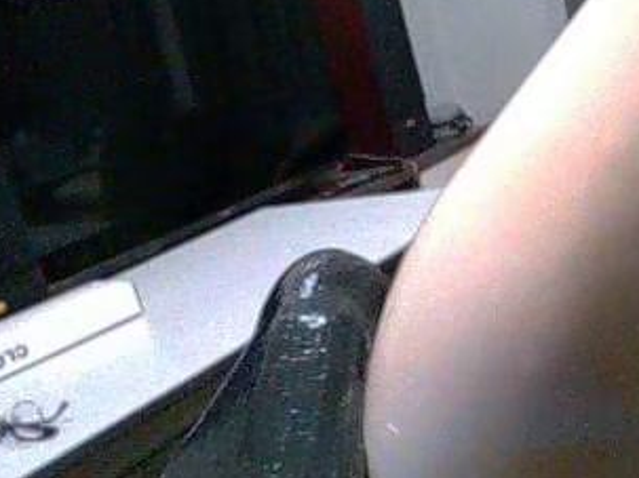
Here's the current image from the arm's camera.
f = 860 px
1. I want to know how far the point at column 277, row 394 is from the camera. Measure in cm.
6.7 cm
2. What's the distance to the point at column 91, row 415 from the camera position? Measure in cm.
100.0 cm
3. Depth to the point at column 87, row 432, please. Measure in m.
0.957 m
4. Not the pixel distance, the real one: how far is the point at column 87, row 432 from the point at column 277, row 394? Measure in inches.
37.2 in
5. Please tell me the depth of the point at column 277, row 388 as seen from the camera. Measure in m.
0.067 m
